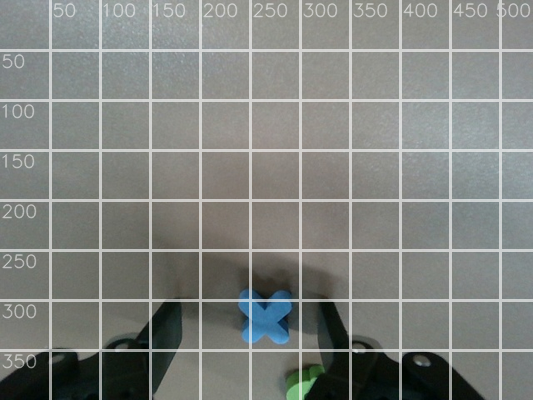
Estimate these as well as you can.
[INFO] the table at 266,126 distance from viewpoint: 13.1 centimeters
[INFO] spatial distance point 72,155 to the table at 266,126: 8.5 centimeters
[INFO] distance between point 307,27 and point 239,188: 6.8 centimeters
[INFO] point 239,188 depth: 13.9 centimeters
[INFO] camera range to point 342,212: 14.0 centimeters
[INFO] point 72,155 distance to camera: 13.8 centimeters
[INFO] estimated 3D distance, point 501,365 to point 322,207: 12.1 centimeters
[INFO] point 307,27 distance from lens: 12.1 centimeters
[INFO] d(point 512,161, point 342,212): 7.2 centimeters
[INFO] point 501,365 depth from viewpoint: 15.7 centimeters
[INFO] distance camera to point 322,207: 13.9 centimeters
